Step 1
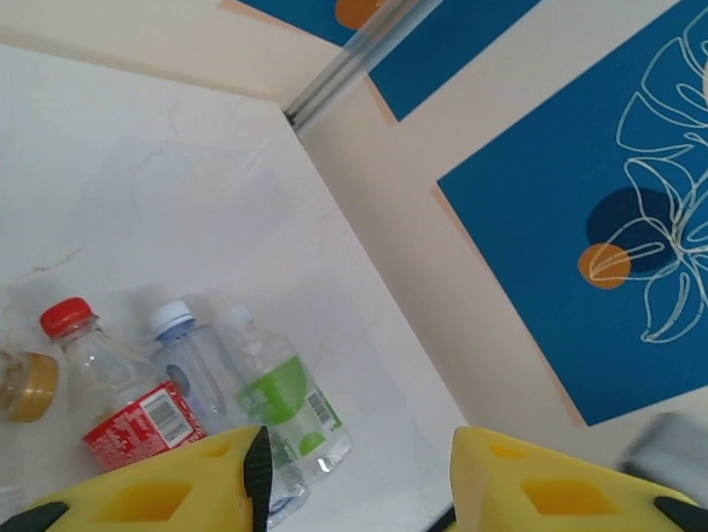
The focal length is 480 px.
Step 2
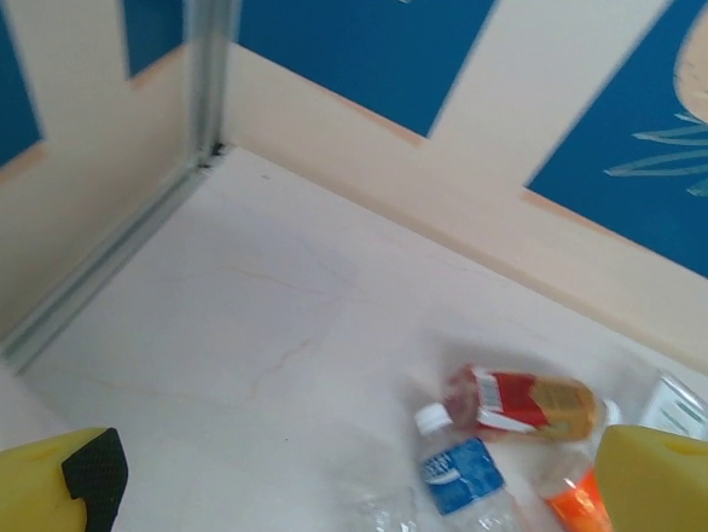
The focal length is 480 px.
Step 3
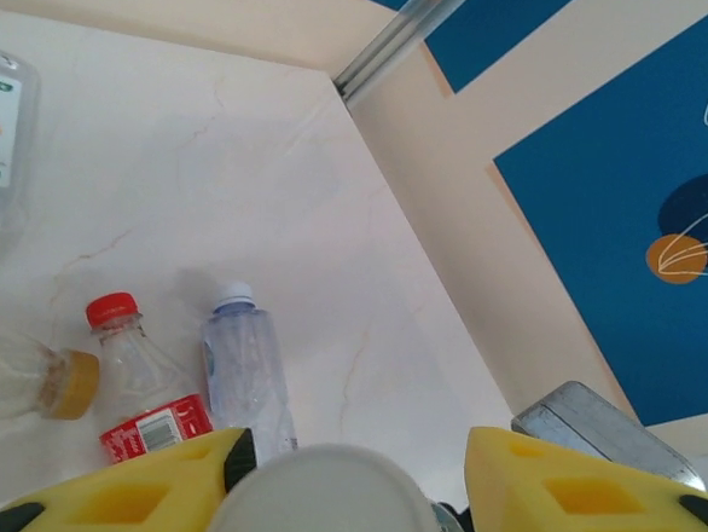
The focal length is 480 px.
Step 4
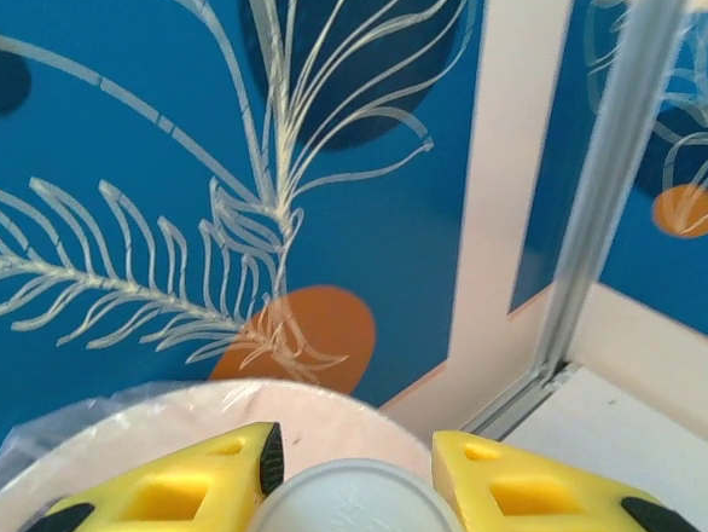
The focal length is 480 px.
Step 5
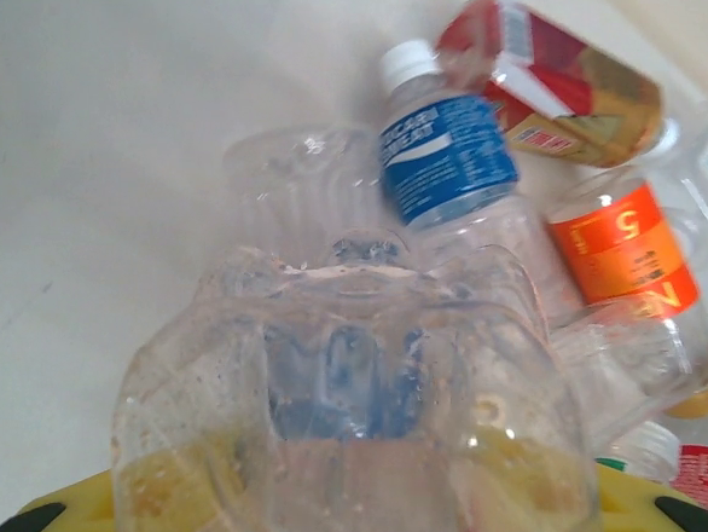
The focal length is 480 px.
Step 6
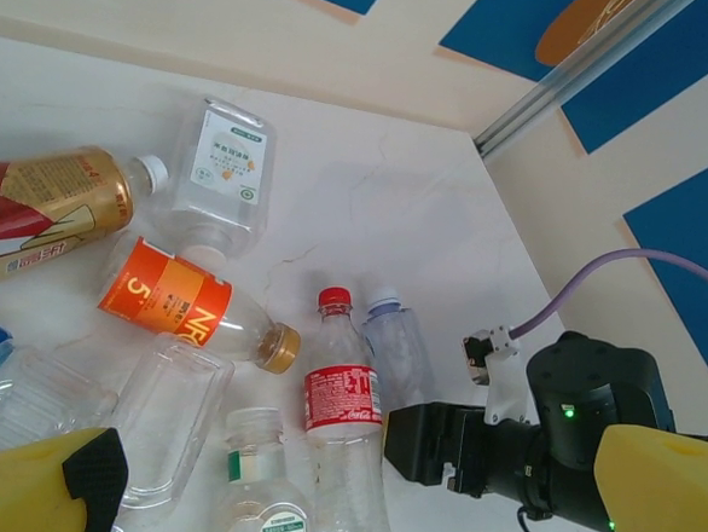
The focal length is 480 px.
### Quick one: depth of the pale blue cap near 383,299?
Estimated at 480 mm.

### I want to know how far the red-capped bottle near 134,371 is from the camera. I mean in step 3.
It's about 293 mm away.

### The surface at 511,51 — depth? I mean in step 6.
I'd say 673 mm.

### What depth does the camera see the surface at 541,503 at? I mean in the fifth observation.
Roughly 68 mm.

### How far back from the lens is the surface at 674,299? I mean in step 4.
About 550 mm from the camera.

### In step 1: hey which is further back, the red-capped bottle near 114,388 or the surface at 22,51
The surface at 22,51.

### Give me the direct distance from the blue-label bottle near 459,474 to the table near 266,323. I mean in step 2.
Straight line: 234 mm.

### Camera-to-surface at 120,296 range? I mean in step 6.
The camera is 311 mm from the surface at 120,296.

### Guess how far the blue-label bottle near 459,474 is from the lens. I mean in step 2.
Somewhere near 393 mm.

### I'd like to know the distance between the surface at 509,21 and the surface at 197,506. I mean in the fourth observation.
Close to 377 mm.

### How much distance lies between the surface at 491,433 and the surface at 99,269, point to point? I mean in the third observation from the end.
Somewhere around 519 mm.

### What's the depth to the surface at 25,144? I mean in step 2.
Its depth is about 372 mm.

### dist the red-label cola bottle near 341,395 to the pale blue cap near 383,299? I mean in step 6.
They're about 134 mm apart.

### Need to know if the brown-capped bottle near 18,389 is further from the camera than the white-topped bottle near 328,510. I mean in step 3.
yes

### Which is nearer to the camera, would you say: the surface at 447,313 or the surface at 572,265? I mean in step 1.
Pretty sure it's the surface at 572,265.

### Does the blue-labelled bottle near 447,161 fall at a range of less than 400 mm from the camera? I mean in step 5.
yes

